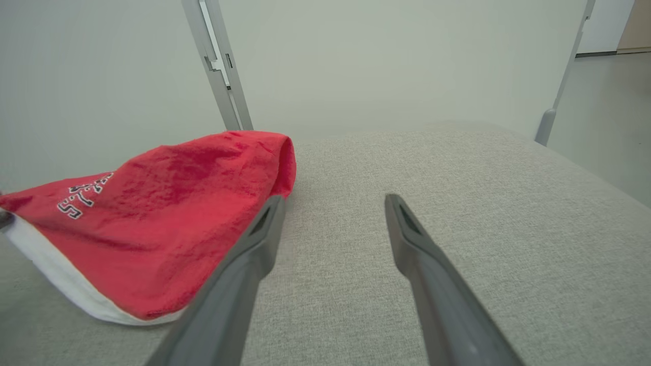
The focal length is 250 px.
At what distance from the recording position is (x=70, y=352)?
0.179 meters

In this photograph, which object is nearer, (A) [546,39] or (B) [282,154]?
(B) [282,154]

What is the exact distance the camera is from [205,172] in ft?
0.710

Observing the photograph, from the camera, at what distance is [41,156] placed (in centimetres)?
73.3

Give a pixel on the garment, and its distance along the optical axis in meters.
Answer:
(152, 218), 0.204 meters

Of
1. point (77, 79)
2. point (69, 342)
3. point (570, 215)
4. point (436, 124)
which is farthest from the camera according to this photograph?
point (77, 79)

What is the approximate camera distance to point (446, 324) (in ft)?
0.193

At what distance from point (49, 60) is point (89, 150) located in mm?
253

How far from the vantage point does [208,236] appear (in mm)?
196

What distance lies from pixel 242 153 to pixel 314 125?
1.793 feet

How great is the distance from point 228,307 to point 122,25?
0.808 metres

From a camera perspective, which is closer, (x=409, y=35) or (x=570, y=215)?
(x=570, y=215)

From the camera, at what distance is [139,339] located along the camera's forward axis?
18.3 cm

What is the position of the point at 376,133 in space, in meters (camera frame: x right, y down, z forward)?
(0.093, -0.089, 0.457)

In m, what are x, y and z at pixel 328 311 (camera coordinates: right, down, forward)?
(0.003, 0.096, 0.186)

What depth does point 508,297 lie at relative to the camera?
0.179m

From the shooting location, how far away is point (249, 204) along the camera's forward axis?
8.44 inches

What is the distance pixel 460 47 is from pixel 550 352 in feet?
2.384
